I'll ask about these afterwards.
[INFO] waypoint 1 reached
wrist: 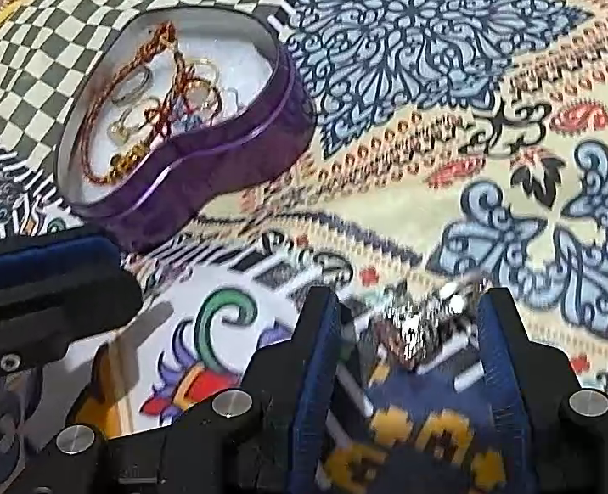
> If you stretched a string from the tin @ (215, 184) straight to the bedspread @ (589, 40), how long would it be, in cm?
14.1 centimeters
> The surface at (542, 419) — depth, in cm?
7.5 centimeters
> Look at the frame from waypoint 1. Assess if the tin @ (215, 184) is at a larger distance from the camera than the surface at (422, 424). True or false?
True
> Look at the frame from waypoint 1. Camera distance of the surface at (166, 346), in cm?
13.7 centimeters
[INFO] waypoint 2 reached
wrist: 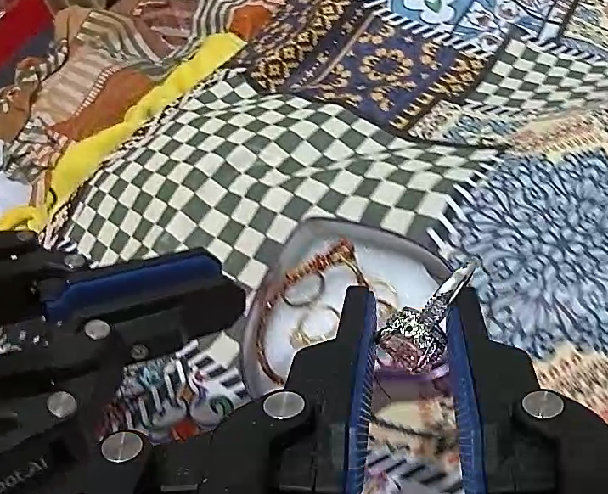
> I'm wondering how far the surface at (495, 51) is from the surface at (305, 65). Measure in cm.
16.0 centimeters
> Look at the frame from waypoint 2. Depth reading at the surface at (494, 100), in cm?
35.7 centimeters
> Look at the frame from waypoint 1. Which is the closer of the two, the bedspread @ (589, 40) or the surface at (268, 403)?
The surface at (268, 403)
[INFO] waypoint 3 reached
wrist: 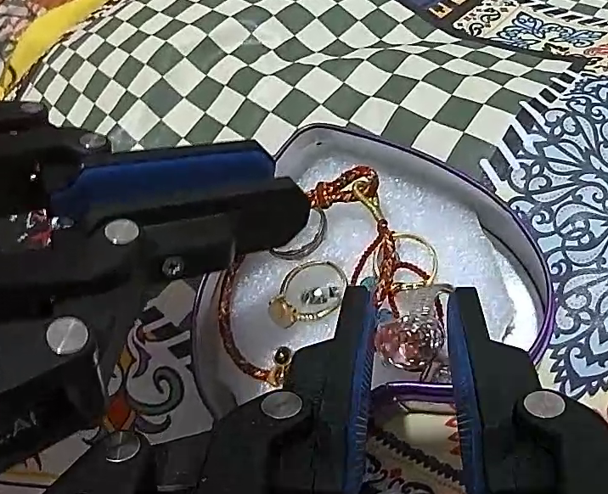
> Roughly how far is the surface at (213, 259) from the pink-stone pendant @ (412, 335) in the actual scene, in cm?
5.8 centimeters
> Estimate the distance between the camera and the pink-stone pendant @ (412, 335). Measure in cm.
13.7 centimeters
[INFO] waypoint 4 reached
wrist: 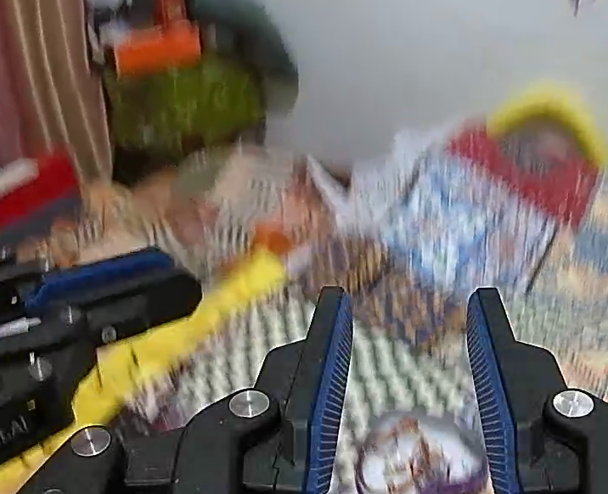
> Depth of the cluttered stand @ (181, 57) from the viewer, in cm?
154.8 centimeters
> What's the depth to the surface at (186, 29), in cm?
151.0 centimeters
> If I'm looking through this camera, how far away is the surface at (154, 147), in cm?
176.2 centimeters
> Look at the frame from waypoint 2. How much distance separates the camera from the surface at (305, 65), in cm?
41.4 centimeters
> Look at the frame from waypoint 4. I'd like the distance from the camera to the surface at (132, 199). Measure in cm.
113.6 centimeters
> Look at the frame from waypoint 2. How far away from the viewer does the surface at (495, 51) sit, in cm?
39.2 centimeters
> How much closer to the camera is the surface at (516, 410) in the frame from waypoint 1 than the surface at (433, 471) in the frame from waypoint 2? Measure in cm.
9.6 centimeters
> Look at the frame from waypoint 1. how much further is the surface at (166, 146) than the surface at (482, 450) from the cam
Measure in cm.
6.1 centimeters
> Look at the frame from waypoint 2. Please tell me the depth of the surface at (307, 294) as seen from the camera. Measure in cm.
24.6 centimeters
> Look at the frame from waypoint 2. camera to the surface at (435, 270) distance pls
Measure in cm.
22.5 centimeters
